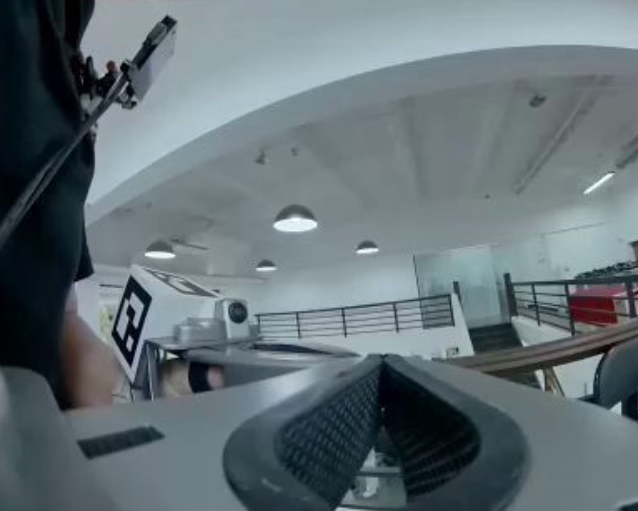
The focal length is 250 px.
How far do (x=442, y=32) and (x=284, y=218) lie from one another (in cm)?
244.5

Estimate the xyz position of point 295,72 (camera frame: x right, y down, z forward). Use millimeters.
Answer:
(-153, -882, 1074)

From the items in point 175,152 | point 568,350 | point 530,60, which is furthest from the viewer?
point 175,152

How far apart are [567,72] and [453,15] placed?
25.53 inches

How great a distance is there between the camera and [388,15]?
855 mm

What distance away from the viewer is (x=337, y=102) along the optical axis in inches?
43.97

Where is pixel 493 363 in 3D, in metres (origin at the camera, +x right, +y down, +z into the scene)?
(0.518, 0.352, 0.629)

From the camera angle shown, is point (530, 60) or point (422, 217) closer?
point (530, 60)

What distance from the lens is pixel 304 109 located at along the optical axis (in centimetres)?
116.7

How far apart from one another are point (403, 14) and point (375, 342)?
23.034 ft

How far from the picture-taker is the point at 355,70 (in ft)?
3.09

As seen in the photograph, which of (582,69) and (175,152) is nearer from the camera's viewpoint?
(582,69)

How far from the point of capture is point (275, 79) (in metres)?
1.12

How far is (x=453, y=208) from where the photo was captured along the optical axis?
5907 mm

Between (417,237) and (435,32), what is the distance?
19.791 ft

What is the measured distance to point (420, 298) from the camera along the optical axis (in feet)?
21.63

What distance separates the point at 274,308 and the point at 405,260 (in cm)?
439.0

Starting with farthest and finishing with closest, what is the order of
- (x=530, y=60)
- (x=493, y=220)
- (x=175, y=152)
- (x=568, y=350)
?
(x=493, y=220), (x=175, y=152), (x=530, y=60), (x=568, y=350)

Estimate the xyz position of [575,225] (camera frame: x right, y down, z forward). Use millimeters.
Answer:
(6610, -674, 4423)

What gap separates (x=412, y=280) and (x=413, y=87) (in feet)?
21.18

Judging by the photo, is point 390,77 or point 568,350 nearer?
point 568,350

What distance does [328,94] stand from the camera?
1.06 meters

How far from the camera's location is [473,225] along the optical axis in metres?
5.77
